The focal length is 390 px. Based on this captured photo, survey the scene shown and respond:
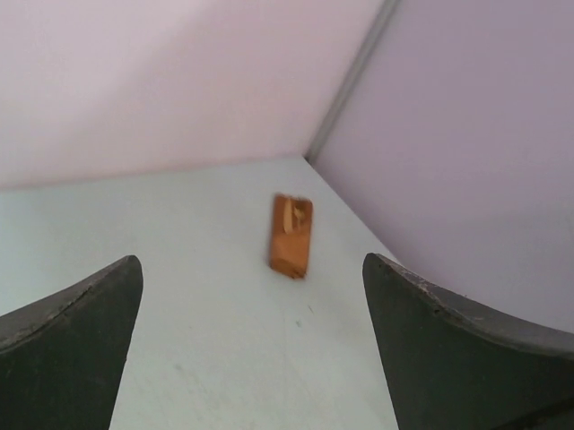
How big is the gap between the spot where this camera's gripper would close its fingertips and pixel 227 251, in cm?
63.1

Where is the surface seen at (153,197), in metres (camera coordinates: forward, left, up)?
(0.793, 0.282, 0.037)

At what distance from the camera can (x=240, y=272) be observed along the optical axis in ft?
2.444

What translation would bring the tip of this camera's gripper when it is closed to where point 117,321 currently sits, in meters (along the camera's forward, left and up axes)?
(-0.030, 0.040, -0.016)

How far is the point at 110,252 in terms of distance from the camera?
0.659 metres

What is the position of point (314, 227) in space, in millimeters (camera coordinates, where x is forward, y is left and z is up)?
(927, -63, -31)

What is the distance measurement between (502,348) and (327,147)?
42.30 inches

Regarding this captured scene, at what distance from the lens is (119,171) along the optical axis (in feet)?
2.625

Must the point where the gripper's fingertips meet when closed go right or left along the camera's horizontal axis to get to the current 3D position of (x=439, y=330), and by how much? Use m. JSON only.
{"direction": "right", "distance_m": 0.049}

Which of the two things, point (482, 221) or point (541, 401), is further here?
point (482, 221)

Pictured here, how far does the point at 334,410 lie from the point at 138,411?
30.5 cm

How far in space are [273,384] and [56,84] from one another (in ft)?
1.975

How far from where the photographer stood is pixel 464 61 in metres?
0.813

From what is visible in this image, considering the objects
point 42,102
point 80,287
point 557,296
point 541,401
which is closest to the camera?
point 541,401

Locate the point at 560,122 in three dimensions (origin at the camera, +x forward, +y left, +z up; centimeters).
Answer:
(71.8, -48.1, 16.4)

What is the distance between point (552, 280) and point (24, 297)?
36.59 inches

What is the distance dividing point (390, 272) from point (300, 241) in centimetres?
72.5

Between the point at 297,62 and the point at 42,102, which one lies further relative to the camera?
the point at 297,62

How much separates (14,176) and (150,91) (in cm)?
29.4

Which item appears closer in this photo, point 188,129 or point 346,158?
point 188,129

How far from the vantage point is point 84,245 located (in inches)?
25.49

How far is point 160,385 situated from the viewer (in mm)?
540

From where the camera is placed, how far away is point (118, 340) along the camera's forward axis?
120 millimetres

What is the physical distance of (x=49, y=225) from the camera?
2.125ft

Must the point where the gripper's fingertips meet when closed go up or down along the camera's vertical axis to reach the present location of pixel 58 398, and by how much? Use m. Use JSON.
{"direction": "down", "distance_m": 0.023}

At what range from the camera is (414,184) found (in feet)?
3.103

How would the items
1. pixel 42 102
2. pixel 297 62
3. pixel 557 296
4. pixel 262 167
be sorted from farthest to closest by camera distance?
pixel 262 167 > pixel 297 62 > pixel 557 296 > pixel 42 102
